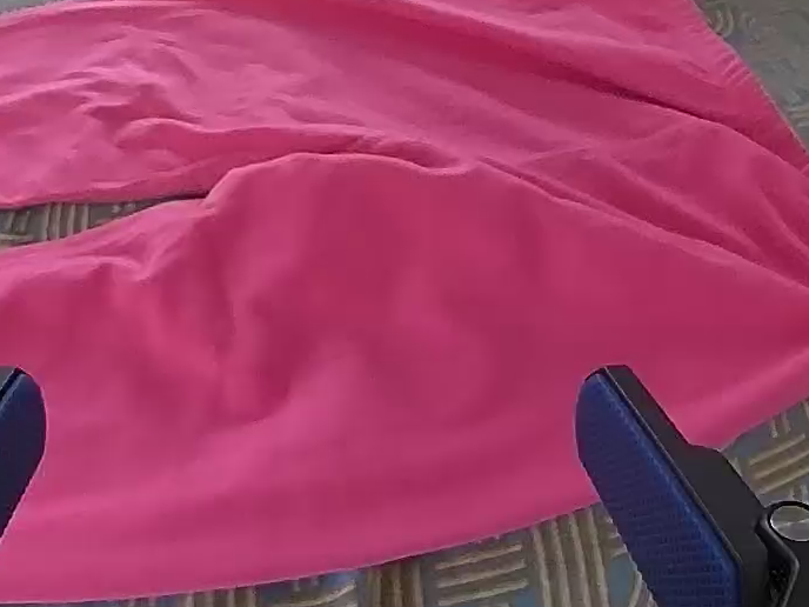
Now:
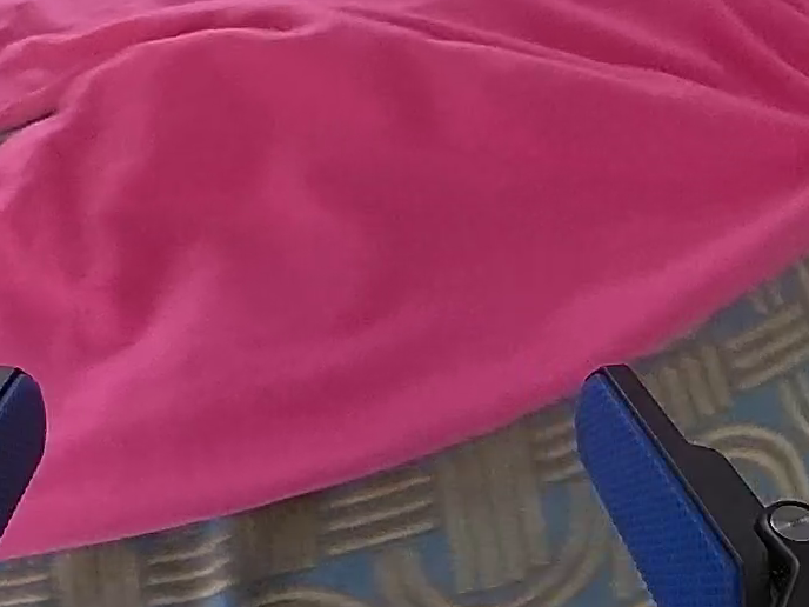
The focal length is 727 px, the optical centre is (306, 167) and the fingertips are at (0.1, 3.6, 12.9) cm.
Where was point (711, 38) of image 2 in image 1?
[750, 220]
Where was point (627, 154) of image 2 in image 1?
[684, 306]
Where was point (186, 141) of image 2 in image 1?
[337, 249]
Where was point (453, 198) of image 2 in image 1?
[554, 326]
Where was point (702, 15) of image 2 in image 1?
[744, 201]
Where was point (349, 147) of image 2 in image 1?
[477, 276]
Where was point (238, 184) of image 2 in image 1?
[382, 294]
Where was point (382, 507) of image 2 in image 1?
[485, 569]
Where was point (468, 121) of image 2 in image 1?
[568, 266]
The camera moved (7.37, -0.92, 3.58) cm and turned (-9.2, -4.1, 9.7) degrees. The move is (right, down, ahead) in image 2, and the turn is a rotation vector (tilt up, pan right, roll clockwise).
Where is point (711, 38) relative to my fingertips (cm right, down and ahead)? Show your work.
Same point in image 1: (750, 220)
Lens distortion: too large to triangulate
Depth by eye ≈ 24.9 cm
Right of the camera ≈ 15.9 cm
Down from the camera ≈ -5.1 cm
From the fingertips = (right, down, depth) - fingertips = (15.9, -5.1, 24.9) - (0.1, 3.6, 12.9) = (15.8, -8.7, 12.0) cm
Would the fingertips close on that exact spot? no
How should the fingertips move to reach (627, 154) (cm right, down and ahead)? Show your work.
Same point in image 1: (684, 306)
Lens distortion: too large to triangulate
Depth by eye ≈ 22.7 cm
Right of the camera ≈ 10.8 cm
Down from the camera ≈ -0.4 cm
From the fingertips = (right, down, depth) - fingertips = (10.8, -0.4, 22.7) - (0.1, 3.6, 12.9) = (10.7, -4.0, 9.8) cm
Would the fingertips close on that exact spot? no
